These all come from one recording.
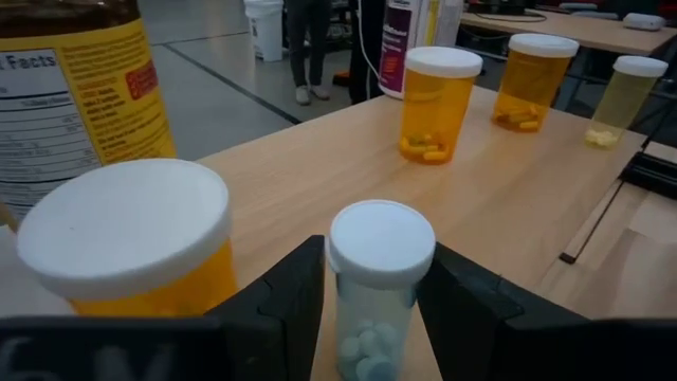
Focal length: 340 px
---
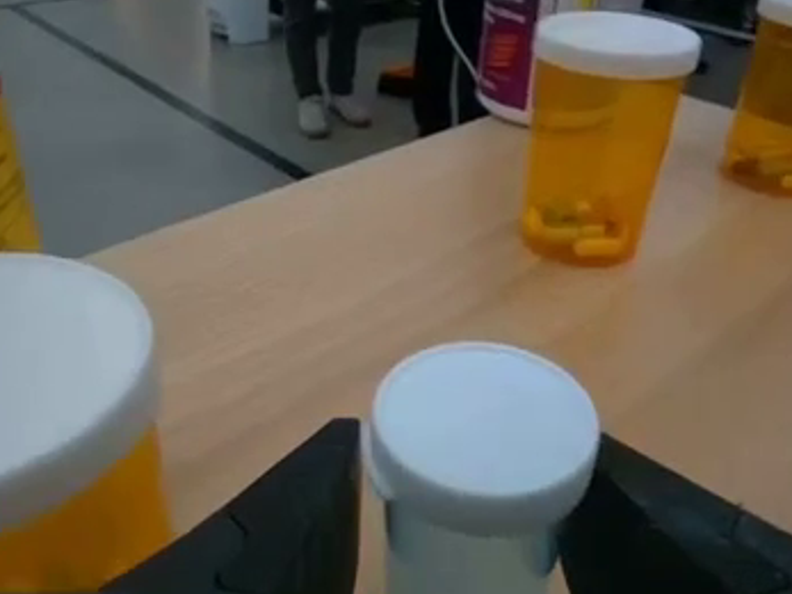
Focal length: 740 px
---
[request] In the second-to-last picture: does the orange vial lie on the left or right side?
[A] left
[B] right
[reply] B
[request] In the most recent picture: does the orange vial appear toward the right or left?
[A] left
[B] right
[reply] B
